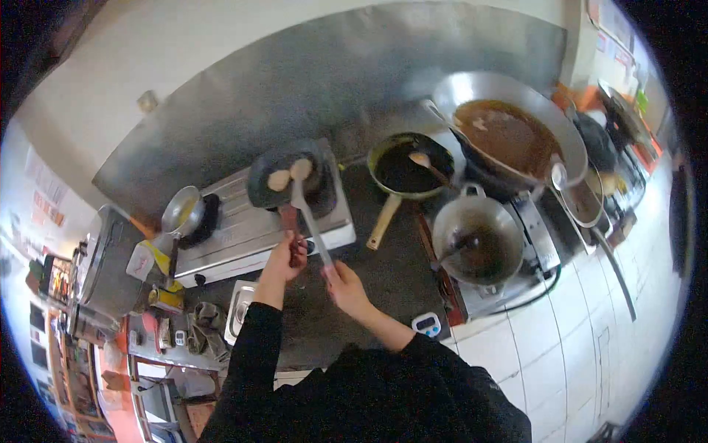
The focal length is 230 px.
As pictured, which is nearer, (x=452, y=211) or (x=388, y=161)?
(x=452, y=211)

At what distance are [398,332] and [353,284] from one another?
123mm

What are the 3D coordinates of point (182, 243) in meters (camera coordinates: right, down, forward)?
(-0.584, 0.084, 0.686)

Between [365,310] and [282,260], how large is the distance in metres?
0.192

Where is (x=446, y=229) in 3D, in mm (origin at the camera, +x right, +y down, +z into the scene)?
(278, 23, 552)

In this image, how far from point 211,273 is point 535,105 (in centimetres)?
142.4

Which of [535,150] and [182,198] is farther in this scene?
[182,198]

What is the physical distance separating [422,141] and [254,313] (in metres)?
0.728

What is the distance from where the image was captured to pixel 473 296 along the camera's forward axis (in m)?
0.520

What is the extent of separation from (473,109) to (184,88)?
102.9 cm

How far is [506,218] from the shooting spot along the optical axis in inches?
20.64

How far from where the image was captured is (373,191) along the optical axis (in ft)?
2.189

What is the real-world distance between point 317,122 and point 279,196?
31.7 centimetres

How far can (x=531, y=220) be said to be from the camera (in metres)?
0.499

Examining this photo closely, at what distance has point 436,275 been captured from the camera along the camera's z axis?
1.758 feet

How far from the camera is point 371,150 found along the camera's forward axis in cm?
73.4

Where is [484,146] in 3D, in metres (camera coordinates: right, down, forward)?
(0.407, -0.210, 0.528)

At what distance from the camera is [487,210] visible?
0.549 metres

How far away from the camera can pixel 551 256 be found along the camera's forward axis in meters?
0.438

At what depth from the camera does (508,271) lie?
49.2 cm
